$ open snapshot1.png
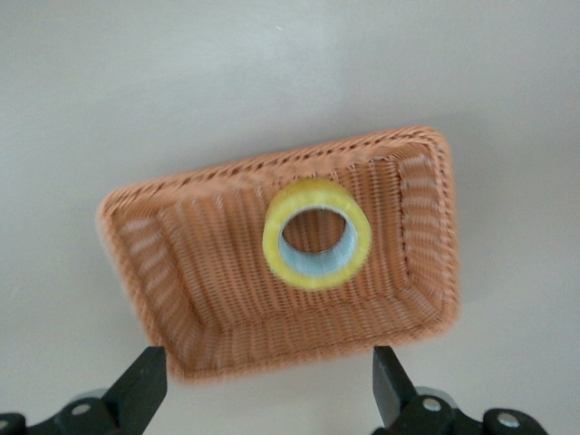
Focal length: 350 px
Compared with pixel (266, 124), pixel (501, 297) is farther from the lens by 9 cm.
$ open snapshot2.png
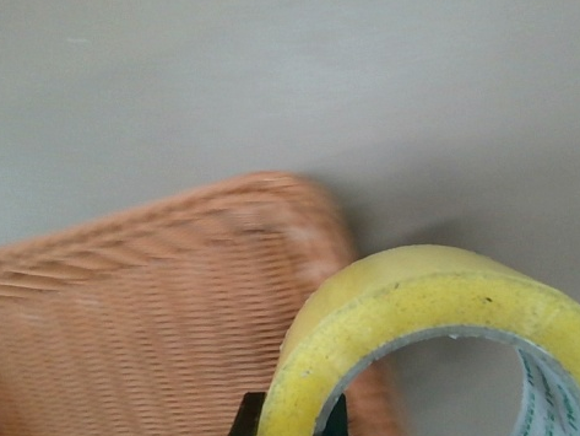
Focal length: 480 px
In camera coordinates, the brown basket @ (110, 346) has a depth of 34 cm.
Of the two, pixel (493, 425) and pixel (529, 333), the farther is pixel (493, 425).
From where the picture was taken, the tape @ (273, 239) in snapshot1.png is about 36 cm away.
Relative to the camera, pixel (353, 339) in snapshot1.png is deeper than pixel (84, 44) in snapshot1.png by 8 cm.
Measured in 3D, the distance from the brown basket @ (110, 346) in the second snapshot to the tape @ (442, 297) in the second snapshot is 29 cm.
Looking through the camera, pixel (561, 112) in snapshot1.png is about 38 cm away.
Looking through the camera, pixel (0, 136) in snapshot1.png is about 36 cm away.
